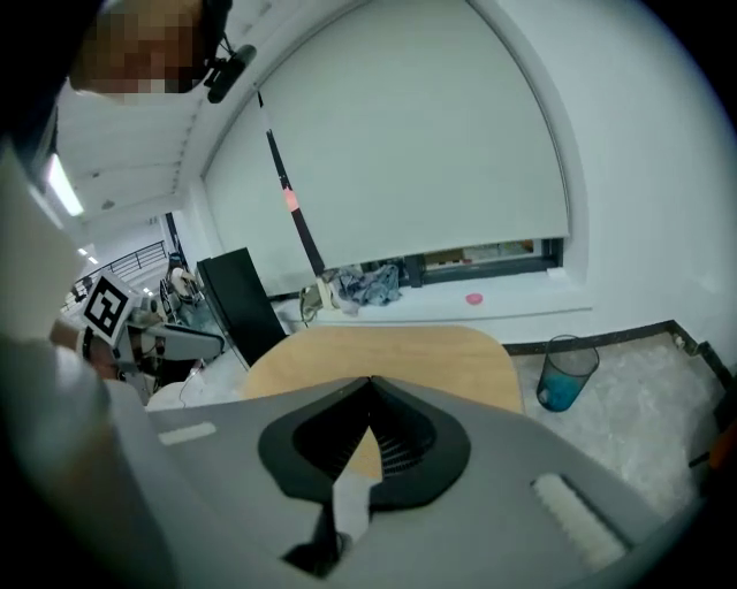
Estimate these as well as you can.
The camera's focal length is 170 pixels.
Depth to point x=319, y=181, please.
(a) 51 centimeters
(b) 110 centimeters

(b)

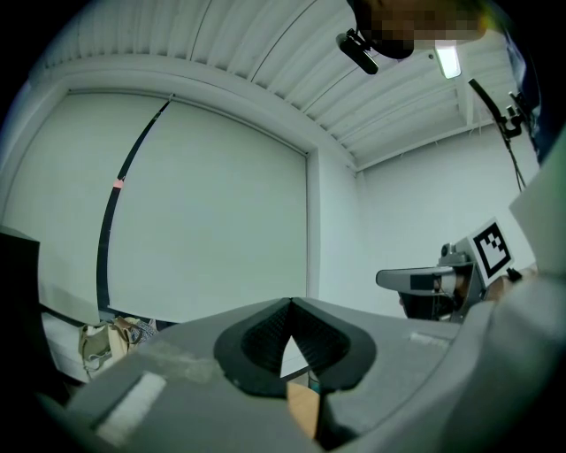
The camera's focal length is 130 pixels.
Depth to point x=237, y=197, please.
(a) 52 centimeters
(b) 106 centimeters

(b)

